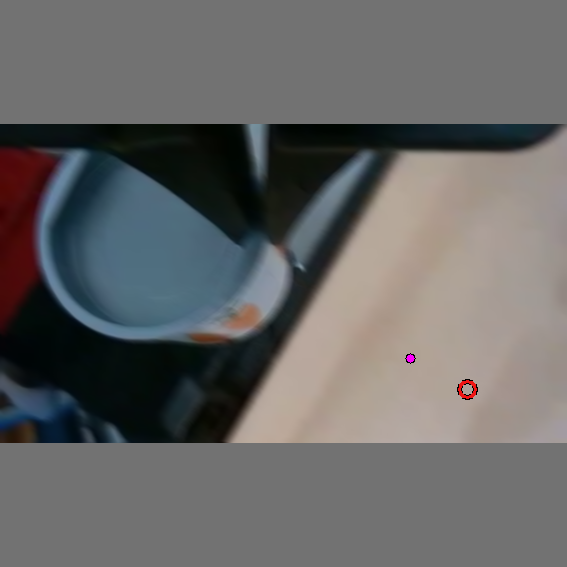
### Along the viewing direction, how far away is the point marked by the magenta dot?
I'd say 229 mm.

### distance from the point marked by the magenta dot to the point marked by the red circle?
Close to 36 mm.

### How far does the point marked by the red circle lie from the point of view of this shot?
Looks like 208 mm.

